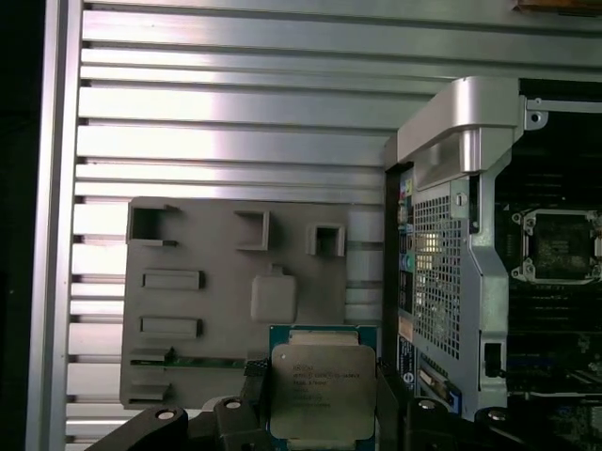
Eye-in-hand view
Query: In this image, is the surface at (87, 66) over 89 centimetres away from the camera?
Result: No
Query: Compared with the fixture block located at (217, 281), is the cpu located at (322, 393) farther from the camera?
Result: No
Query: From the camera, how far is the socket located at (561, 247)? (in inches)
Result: 14.6 inches
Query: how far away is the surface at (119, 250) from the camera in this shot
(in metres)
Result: 0.374 metres
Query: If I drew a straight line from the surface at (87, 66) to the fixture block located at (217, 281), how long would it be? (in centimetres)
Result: 25.8 centimetres
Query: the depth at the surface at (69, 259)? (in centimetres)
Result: 37.2 centimetres
